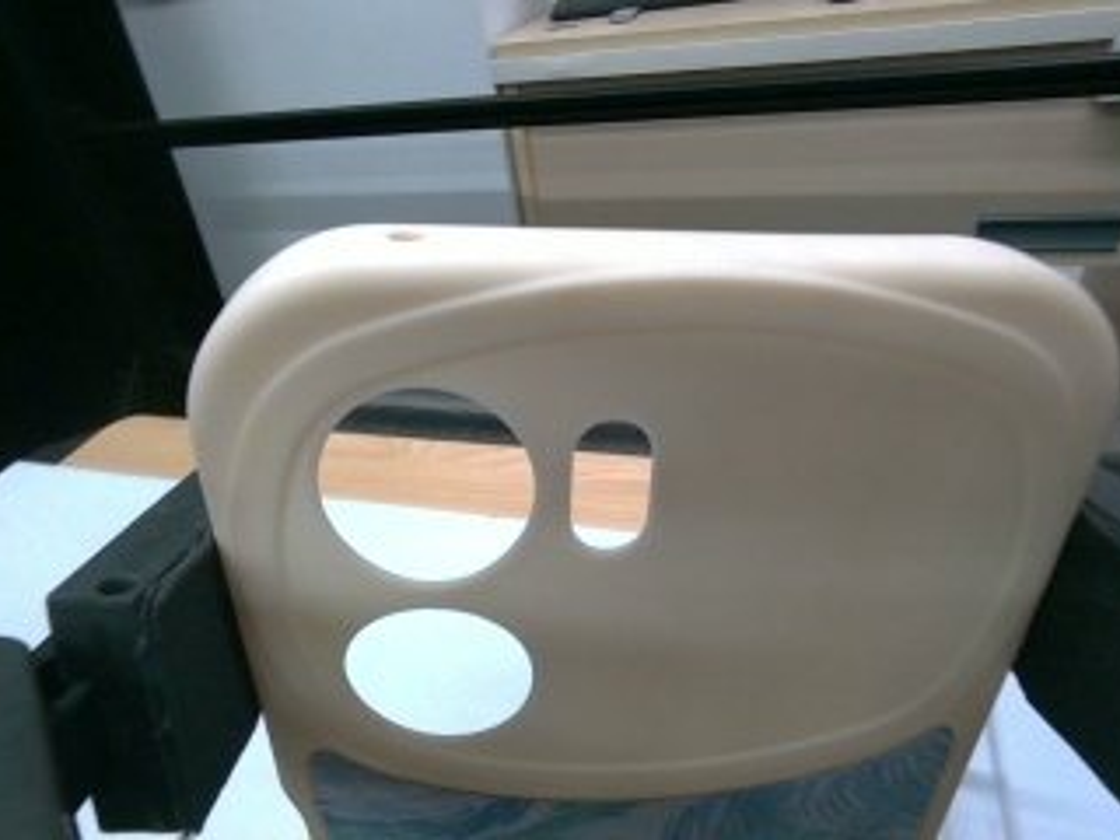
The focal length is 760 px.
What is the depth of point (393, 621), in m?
0.405
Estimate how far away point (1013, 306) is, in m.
0.062
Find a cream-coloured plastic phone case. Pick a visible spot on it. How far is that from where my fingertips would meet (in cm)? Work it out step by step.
Where the fingertips would meet: pixel (625, 463), depth ≈ 11.2 cm
Cream-coloured plastic phone case: pixel (862, 379), depth ≈ 6.4 cm
Forward = object depth − fingertip depth = 6.4 − 11.2 = -4.8 cm
Right of the fingertips ≈ 1.6 cm
Down from the fingertips ≈ -1.0 cm
Total distance = √(forward² + right² + down²) = √((-4.8)² + 1.6² + (-1.0)²) = 5.2 cm
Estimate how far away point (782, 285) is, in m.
0.061
